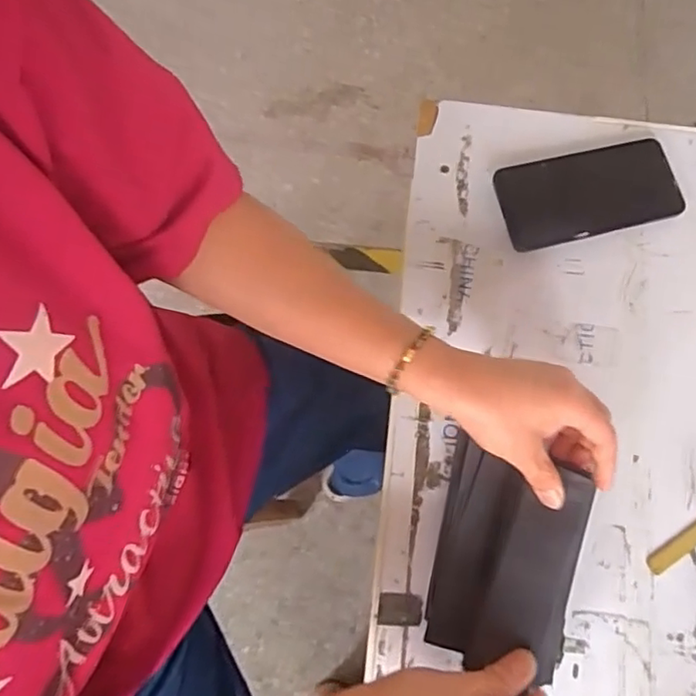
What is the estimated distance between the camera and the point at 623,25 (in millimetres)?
1174

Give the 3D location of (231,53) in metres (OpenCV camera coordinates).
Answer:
(-0.270, -0.706, 1.457)

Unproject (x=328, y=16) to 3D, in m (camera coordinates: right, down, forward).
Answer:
(-0.046, -0.846, 1.508)

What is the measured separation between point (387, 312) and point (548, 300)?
0.170m

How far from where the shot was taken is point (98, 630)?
14.47 inches

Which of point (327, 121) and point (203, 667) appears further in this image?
point (327, 121)

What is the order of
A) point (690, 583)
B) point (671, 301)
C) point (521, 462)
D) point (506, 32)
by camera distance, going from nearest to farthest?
point (521, 462)
point (690, 583)
point (671, 301)
point (506, 32)

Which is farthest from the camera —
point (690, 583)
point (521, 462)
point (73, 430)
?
point (690, 583)

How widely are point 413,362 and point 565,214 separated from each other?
9.03 inches

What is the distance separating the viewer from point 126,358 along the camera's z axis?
0.330 meters

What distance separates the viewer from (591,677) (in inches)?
17.54

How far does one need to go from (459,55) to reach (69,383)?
1.345 metres

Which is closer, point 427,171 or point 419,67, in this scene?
point 427,171

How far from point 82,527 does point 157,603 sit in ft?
0.412

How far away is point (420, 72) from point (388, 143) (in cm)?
19.1

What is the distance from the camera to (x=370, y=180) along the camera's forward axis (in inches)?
54.30

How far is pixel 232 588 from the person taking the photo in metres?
1.241

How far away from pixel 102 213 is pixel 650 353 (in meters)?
0.420

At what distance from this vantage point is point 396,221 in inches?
53.09

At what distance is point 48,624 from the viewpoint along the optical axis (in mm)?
310

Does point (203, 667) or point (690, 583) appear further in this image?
point (203, 667)

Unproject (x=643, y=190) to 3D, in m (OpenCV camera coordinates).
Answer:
(0.267, -0.142, 0.505)

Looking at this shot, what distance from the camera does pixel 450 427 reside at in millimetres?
489
